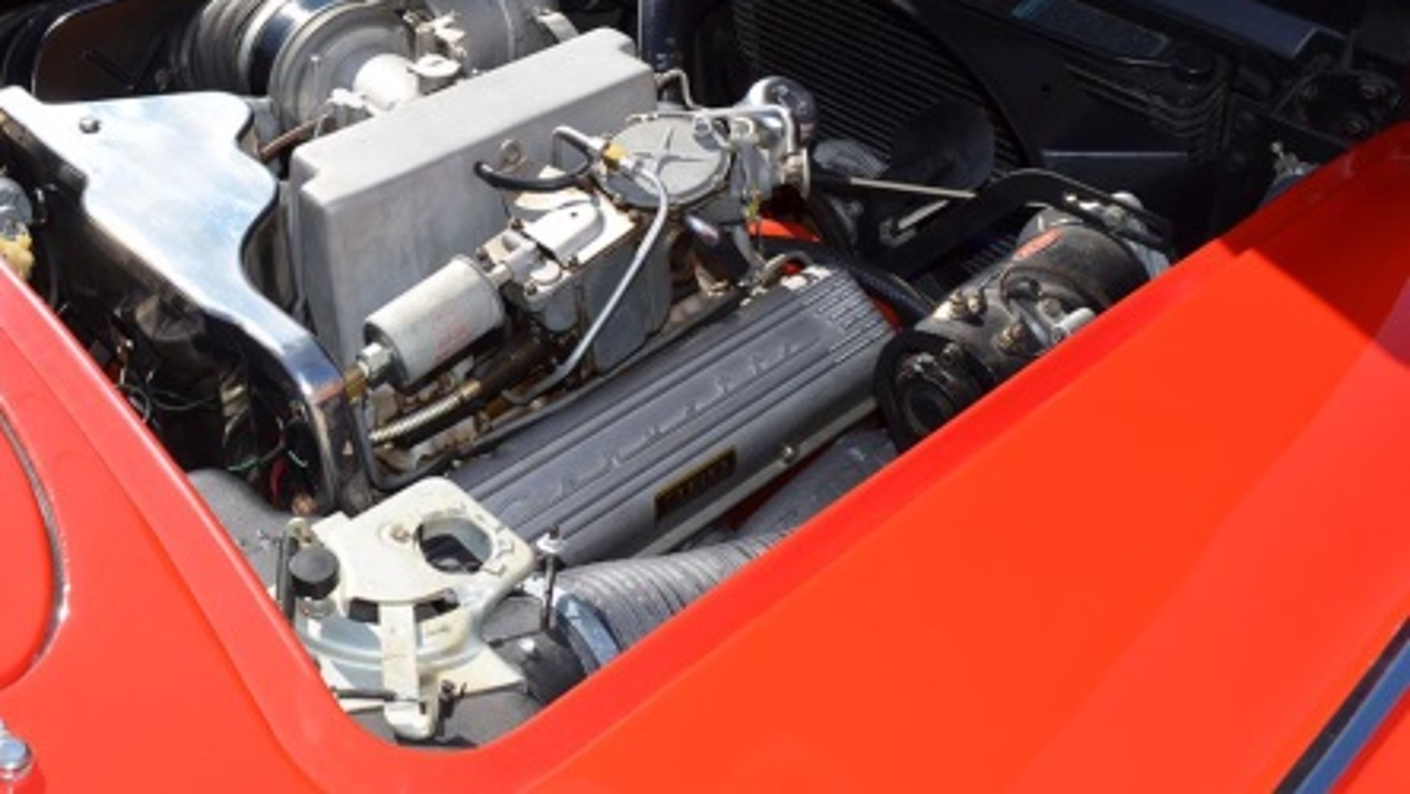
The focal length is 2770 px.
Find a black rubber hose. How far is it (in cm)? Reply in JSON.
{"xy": [639, 595], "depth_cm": 209.6}
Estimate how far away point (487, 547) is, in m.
2.057
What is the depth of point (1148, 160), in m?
2.653
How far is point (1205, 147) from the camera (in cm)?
261.4
